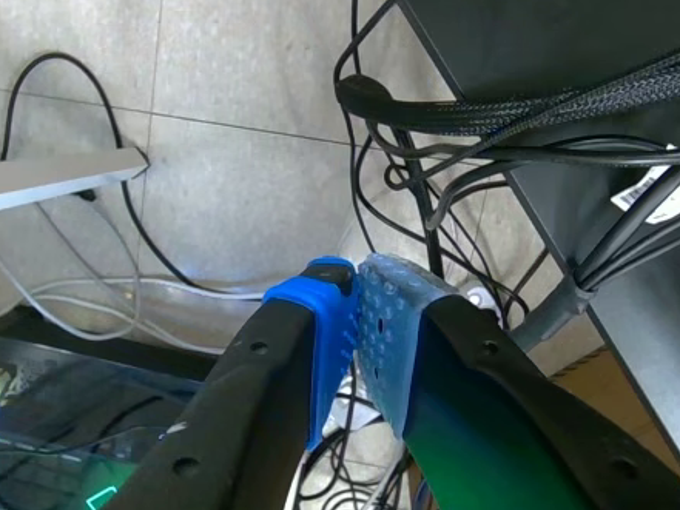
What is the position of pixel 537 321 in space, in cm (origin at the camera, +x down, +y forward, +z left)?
(3.6, 33.0, -10.5)

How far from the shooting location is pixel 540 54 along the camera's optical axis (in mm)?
273

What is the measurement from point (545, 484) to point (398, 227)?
810mm

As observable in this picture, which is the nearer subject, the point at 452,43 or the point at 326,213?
the point at 452,43

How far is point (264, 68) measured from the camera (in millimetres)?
838

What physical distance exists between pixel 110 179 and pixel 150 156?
147 millimetres

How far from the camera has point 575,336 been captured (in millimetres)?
838

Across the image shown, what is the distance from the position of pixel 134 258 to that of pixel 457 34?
76.6 centimetres

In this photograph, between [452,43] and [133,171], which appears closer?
[452,43]

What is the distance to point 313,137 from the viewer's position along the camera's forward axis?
0.86 metres

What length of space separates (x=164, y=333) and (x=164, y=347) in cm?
2.2

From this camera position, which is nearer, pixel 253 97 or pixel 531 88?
pixel 531 88

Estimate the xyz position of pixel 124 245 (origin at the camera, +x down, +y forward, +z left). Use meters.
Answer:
(-0.014, 0.933, 0.338)

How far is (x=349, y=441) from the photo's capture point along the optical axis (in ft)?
3.29

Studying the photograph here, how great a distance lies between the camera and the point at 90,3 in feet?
2.75

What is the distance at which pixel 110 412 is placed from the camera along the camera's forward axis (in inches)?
33.37

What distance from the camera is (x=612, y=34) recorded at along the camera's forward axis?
10.55 inches

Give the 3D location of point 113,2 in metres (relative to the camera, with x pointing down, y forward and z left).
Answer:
(-0.356, 0.833, 0.318)

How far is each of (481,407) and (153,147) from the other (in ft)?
2.85

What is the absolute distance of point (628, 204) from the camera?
0.29m

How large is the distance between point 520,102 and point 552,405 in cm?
21.5
